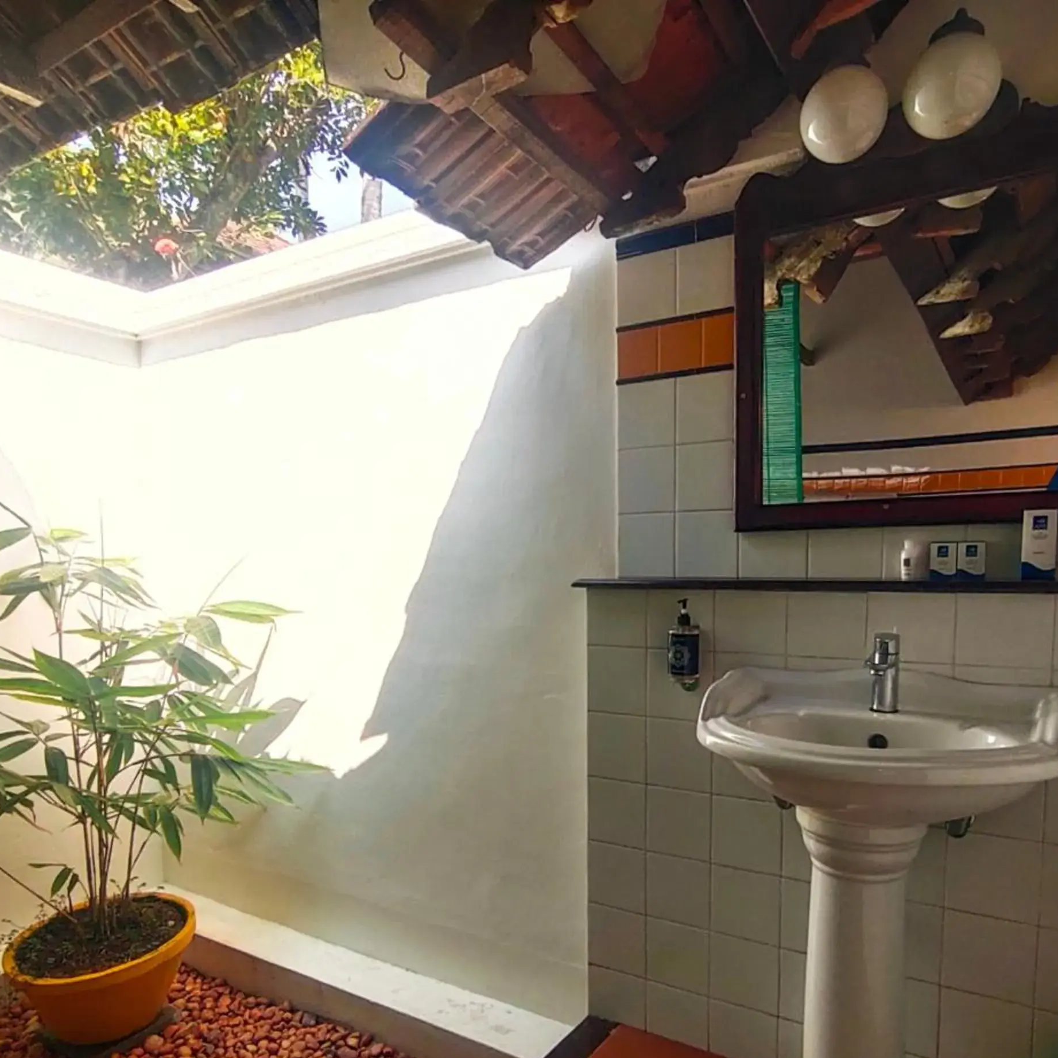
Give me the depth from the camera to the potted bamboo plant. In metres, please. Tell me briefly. Depth: 1.89 m.
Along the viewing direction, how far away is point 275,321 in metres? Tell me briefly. The camera is 2.05 m from point 275,321.
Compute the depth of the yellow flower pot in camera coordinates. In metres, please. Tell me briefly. Around 1.67 m.
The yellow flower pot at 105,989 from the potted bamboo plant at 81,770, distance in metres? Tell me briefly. ~0.48 m
